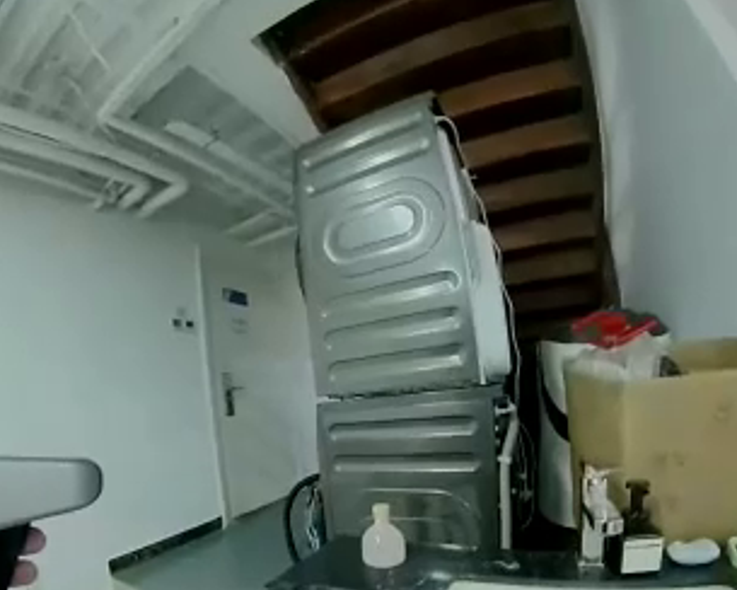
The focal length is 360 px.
the bottle at 382,545 distance from lens = 0.5 m
foreground pick, pixel 411,346 vs pixel 624,281 = pixel 411,346
pixel 445,463 z-depth = 0.9 m
